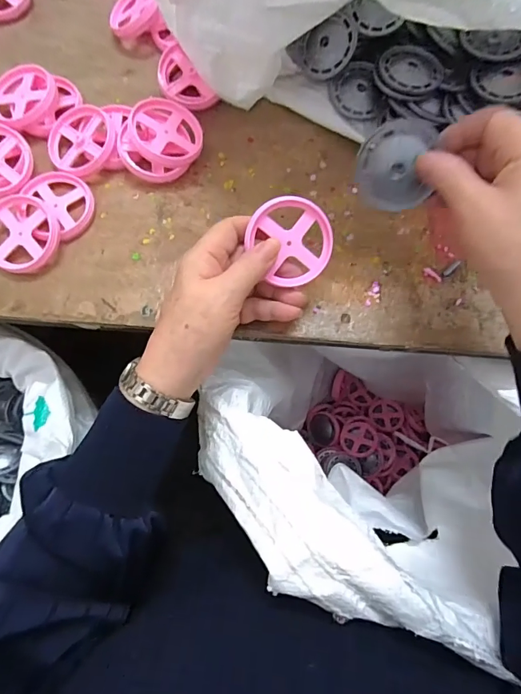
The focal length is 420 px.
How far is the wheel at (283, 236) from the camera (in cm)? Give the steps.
Edges: (288, 195), (288, 288)
Actual size ≈ 6.9 cm
Apparent size = 288 - 195 = 93 px
Distance from the camera = focal length * actual size / apparent size = 420 * 6.9 / 93 = 31.2 cm
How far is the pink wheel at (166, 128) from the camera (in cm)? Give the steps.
Edges: (129, 132), (203, 132)
Actual size ≈ 6.6 cm
Apparent size = 203 - 129 = 74 px
Distance from the camera = focal length * actual size / apparent size = 420 * 6.6 / 74 = 37.5 cm
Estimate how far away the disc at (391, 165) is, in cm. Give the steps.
Edges: (396, 118), (396, 212)
Actual size ≈ 6.5 cm
Apparent size = 212 - 118 = 94 px
Distance from the camera = focal length * actual size / apparent size = 420 * 6.5 / 94 = 29.0 cm
